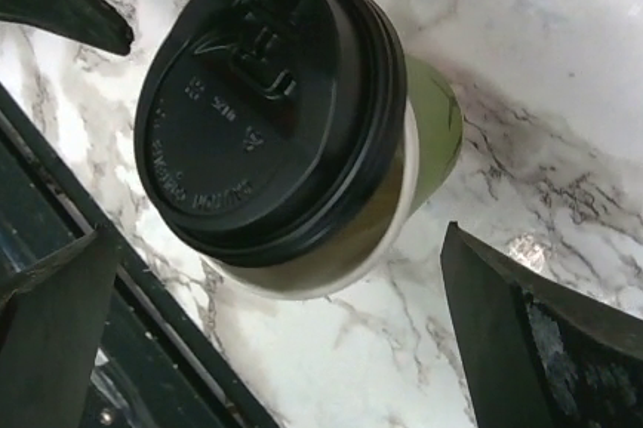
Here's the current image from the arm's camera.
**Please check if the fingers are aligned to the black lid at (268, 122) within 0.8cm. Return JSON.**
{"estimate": false}

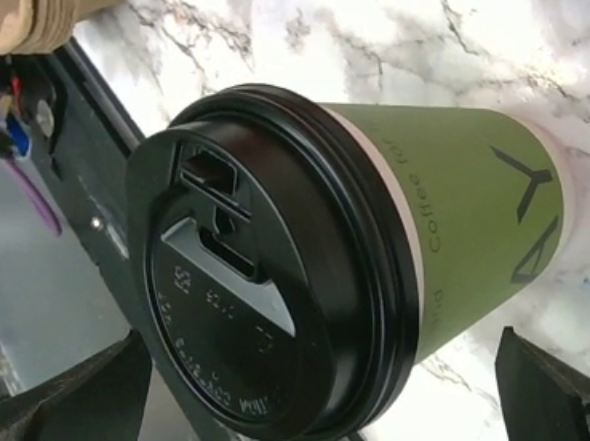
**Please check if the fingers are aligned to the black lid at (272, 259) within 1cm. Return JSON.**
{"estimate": false}

